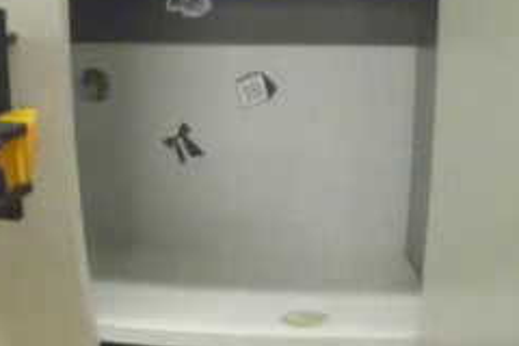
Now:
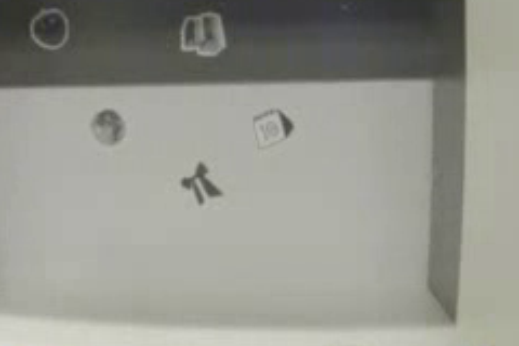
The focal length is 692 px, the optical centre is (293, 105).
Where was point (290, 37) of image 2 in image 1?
[276, 0]
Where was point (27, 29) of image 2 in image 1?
out of view
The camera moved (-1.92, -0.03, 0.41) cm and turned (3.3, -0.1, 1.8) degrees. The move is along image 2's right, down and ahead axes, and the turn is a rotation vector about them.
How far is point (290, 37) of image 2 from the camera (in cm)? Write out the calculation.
Match in image 1: (276, 0)
Lens distortion: too large to triangulate
Depth ~ 74.9 cm
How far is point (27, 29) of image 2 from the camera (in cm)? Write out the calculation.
Match in image 1: out of view, so can't triangulate
Depth ~ 76.3 cm
